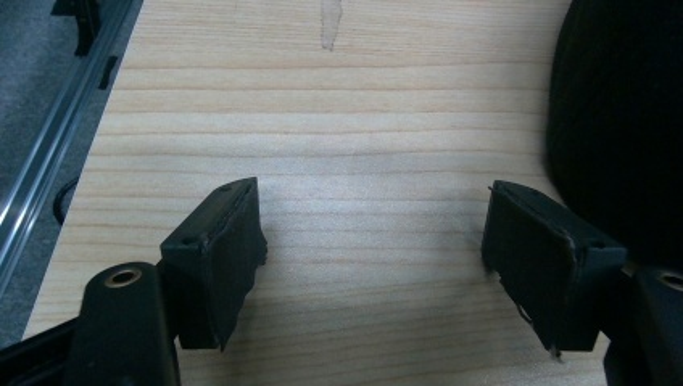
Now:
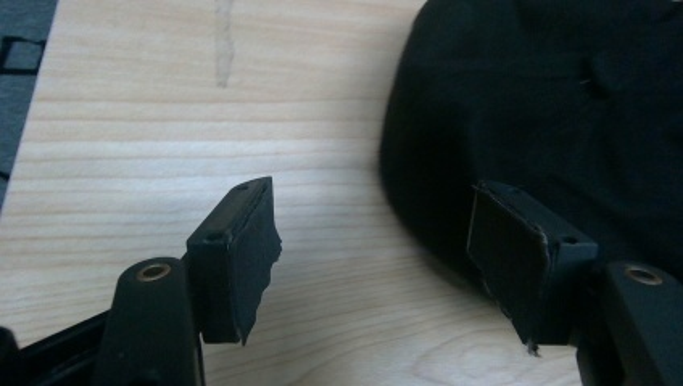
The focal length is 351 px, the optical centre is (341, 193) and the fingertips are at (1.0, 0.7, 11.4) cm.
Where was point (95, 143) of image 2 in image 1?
[180, 115]
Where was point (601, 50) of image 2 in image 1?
out of view
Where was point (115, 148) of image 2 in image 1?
[201, 121]
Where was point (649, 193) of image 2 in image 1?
out of view
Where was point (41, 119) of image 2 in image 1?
[125, 89]
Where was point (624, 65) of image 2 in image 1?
out of view
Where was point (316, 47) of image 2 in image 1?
[445, 1]
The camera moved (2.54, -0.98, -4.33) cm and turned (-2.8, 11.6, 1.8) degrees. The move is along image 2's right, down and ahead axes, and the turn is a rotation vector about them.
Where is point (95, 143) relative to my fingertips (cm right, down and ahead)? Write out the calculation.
Same point in image 1: (180, 115)
Lens distortion: small
With the camera's turn undone = (180, 115) rotated by (2.8, -11.6, -1.8) degrees = (78, 92)
Disparity in y = 92 - 143 = -51 px
Pixels from centre = 92 - 193 = -101 px
Depth = (focal length × move down - pixels from centre × move ahead) / disparity = (351 × (-0.98) - (-101) × (-4.33)) / (-51) = (-343.98 - 437.33) / (-51) = -781.31 / (-51) = 15.3 cm
Right of the camera = (x - centre x) × depth / focal length = (95 - 341) × 15.3 / 351 = -10.7 cm
Down from the camera = (y - centre y) × depth / focal length = (143 - 193) × 15.3 / 351 = -2.2 cm
From the fingertips = (right, down, depth) - fingertips = (-10.7, -2.2, 15.3) - (1.0, 0.7, 11.4) = (-11.7, -2.9, 3.9) cm
Would closing now pinch that exact spot? no
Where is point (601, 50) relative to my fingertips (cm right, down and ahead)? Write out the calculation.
Same point in image 1: out of view, so can't triangulate
Estimated depth ≈ 20.0 cm
Right of the camera ≈ 15.0 cm
Down from the camera ≈ -8.3 cm
From the fingertips = (right, down, depth) - fingertips = (15.0, -8.3, 20.0) - (1.0, 0.7, 11.4) = (14.0, -9.0, 8.6) cm
Would closing now pinch that exact spot? no
